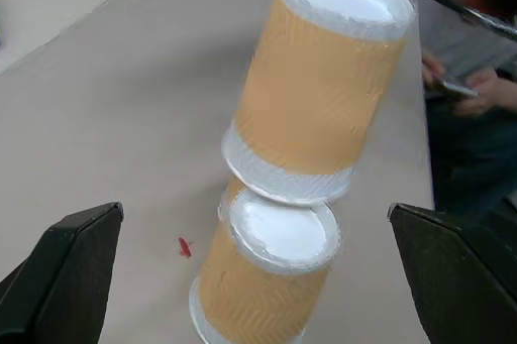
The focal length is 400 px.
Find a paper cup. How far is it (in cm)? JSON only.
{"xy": [332, 41], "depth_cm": 13.8}
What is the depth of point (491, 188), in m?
1.028
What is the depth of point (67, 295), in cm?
6.9
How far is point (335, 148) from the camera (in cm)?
16.7
